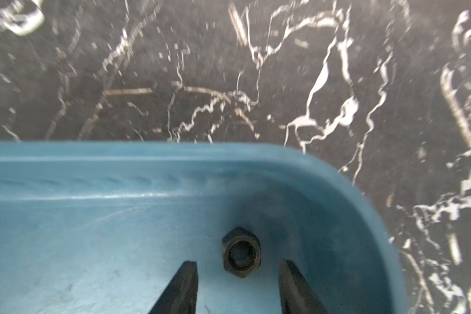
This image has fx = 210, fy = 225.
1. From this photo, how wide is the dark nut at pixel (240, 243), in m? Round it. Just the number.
0.02
